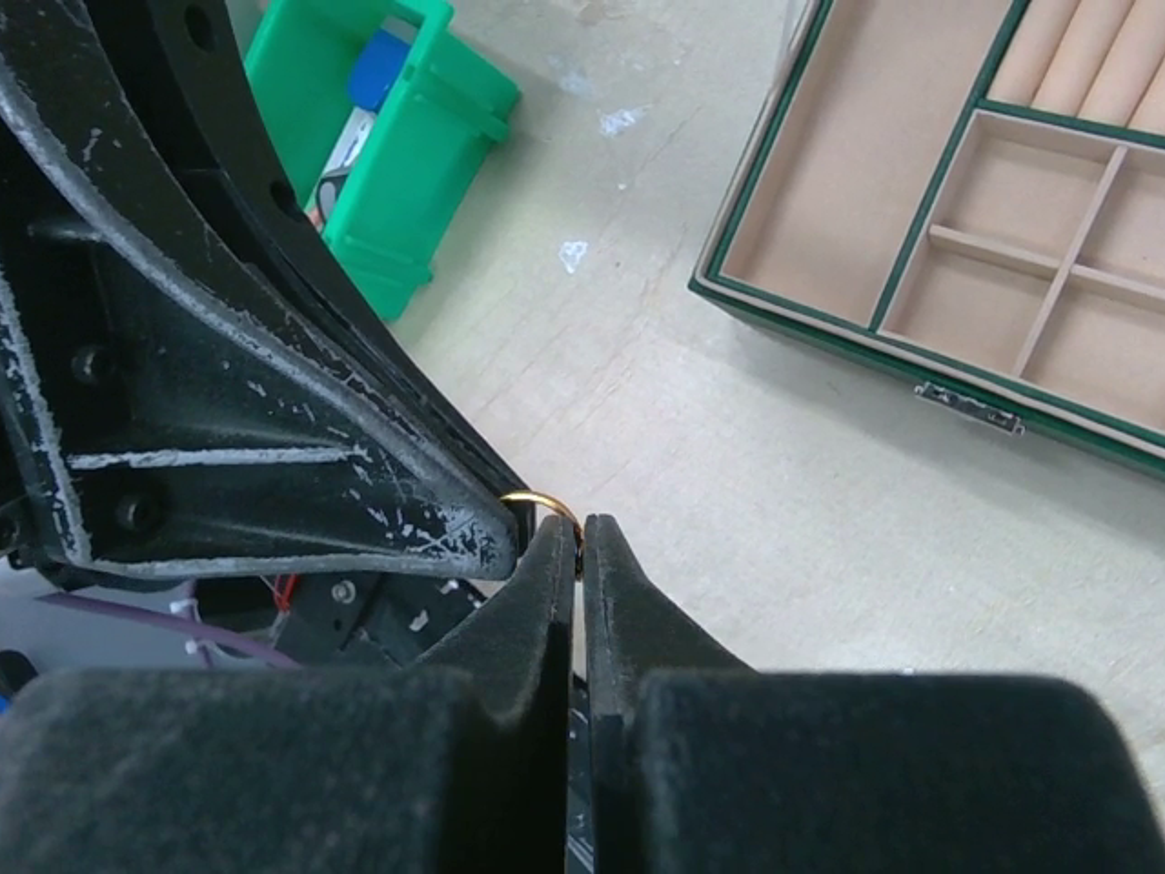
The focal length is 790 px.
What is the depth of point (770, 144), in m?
0.301
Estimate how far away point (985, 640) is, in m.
0.312
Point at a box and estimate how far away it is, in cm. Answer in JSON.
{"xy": [1080, 268], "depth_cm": 25.3}
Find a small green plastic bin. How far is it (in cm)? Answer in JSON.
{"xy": [441, 122], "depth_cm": 39.1}
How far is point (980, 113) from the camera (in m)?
0.266
